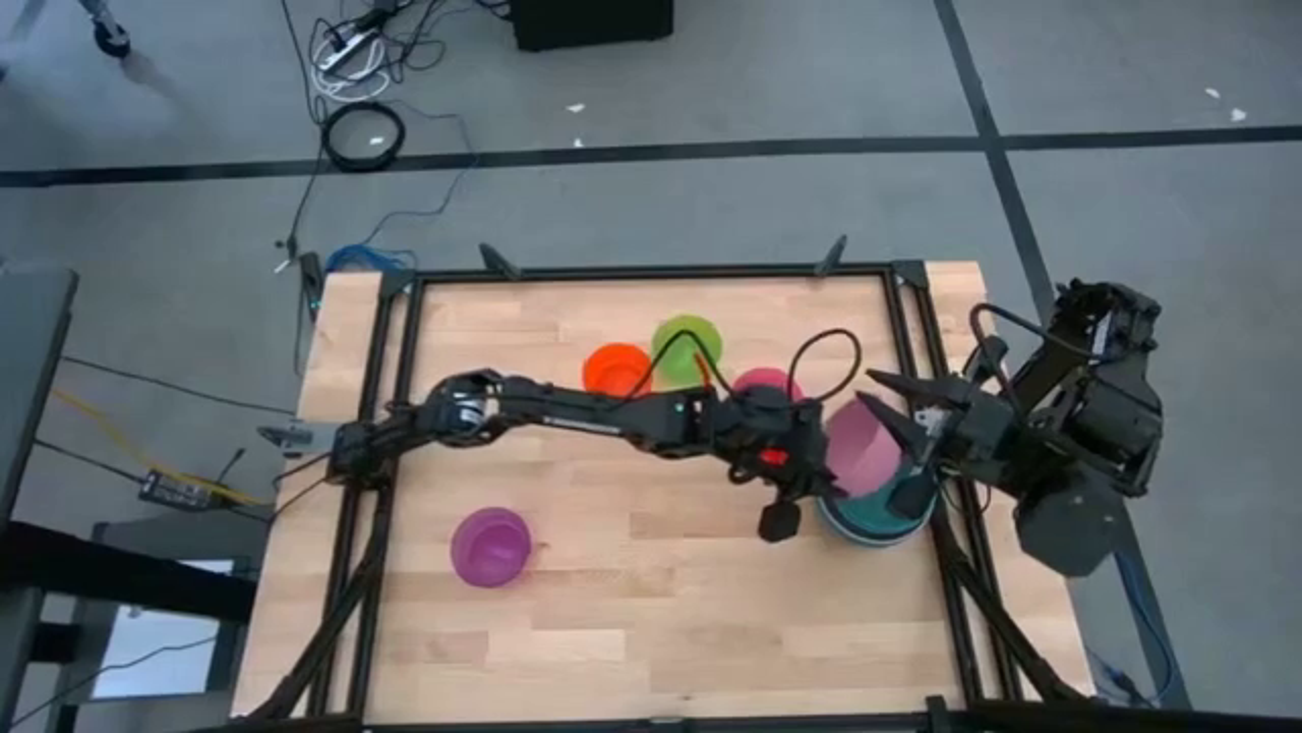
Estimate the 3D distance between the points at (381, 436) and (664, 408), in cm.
39.2
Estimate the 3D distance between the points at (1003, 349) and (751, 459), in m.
0.31
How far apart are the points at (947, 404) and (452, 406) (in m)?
0.53
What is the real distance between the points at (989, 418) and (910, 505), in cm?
10.1
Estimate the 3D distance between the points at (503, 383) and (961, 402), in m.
0.47
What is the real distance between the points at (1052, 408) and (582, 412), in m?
0.46
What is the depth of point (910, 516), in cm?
56.0
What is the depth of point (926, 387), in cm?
59.3
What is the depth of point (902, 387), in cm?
60.8
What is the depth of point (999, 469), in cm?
51.3
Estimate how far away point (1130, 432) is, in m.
0.52
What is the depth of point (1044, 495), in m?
0.50
